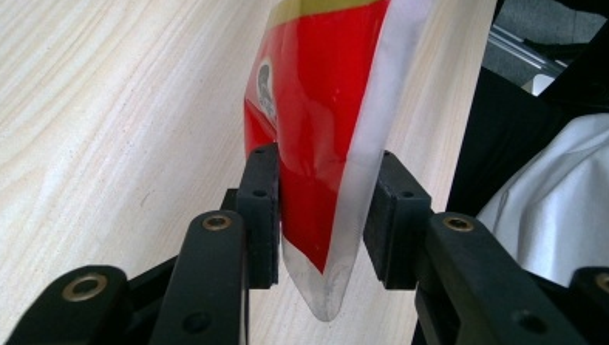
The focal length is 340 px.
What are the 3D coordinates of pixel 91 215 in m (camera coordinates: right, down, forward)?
(-0.119, 0.024, 0.184)

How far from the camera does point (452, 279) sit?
6.4cm

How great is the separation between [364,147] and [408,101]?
8.03 inches

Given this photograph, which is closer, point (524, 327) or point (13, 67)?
point (524, 327)

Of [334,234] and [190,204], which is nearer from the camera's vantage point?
[334,234]

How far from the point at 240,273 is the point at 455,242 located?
0.147ft

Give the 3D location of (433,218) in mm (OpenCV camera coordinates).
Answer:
(31, 11, 80)

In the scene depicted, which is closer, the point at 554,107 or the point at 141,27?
the point at 141,27

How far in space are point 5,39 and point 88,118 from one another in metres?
0.07

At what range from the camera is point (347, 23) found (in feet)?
0.21

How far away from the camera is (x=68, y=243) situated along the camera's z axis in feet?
0.58

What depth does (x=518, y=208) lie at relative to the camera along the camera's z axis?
288 millimetres

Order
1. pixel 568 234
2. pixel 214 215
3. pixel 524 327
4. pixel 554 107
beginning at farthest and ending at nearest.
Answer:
1. pixel 554 107
2. pixel 568 234
3. pixel 214 215
4. pixel 524 327

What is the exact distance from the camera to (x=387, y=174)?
9.5cm

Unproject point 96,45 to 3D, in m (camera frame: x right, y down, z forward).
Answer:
(-0.136, -0.083, 0.215)

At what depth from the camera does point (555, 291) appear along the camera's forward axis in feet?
0.22

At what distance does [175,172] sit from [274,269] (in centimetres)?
13.5

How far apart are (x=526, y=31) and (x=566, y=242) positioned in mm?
1406

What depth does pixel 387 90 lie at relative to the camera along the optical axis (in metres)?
0.07

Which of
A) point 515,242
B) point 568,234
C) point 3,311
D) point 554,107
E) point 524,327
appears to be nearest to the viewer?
point 524,327

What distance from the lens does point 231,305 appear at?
0.05 metres

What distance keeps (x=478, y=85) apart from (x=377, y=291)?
10.94 inches

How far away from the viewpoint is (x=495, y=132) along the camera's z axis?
350 millimetres
